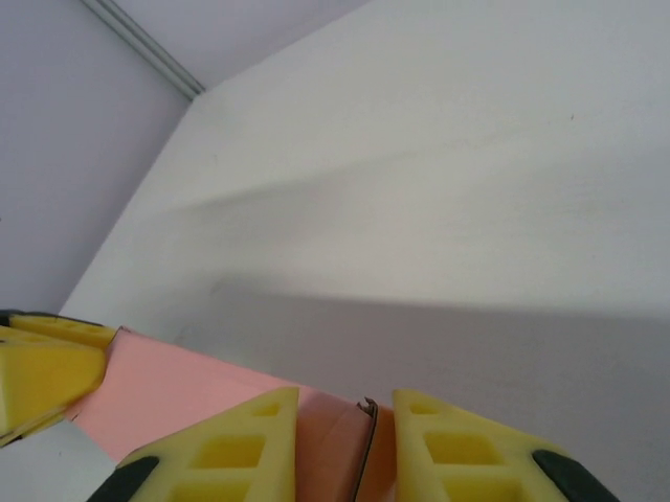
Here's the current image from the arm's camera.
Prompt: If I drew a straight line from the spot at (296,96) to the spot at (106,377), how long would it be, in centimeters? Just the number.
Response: 36.4

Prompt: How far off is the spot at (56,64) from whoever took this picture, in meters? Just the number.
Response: 0.591

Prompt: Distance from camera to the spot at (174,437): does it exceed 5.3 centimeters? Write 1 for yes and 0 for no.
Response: 1

